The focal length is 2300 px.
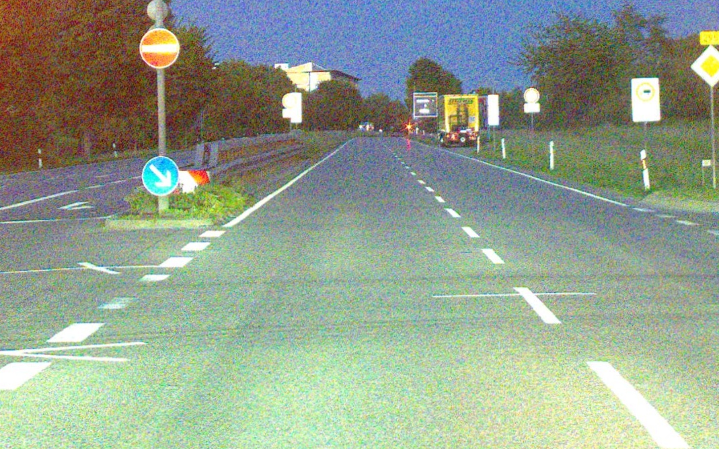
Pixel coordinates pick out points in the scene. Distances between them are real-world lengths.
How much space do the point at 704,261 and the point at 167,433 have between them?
15.6 m

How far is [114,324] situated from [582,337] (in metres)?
3.69

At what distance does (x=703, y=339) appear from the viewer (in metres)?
16.7

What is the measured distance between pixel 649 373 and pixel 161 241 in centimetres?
1611

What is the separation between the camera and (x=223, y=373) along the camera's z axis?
14.3 metres

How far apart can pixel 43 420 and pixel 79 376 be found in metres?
2.18

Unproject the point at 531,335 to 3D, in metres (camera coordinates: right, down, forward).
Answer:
(1.26, 0.81, 16.86)

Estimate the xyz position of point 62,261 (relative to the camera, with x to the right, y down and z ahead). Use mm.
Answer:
(-3371, 419, 26156)

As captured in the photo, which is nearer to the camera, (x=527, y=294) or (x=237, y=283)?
(x=527, y=294)

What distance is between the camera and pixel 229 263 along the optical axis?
84.3 feet

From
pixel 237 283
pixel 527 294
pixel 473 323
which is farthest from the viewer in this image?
pixel 237 283

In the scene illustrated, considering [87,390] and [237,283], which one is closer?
[87,390]

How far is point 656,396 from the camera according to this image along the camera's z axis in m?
13.0

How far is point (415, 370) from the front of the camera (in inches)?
568

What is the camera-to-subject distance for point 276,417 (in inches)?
476

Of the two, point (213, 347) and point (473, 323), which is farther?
point (473, 323)

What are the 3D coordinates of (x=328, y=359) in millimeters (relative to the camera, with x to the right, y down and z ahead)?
(-202, 880, 15210)

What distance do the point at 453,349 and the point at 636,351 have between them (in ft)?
4.06

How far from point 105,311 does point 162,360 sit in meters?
4.16

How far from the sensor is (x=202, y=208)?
36.5 m

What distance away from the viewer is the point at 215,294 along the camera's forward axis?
20885 mm

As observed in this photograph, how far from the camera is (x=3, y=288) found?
71.7 ft

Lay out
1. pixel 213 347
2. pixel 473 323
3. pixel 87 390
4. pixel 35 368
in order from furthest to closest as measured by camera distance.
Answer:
pixel 473 323 → pixel 213 347 → pixel 35 368 → pixel 87 390
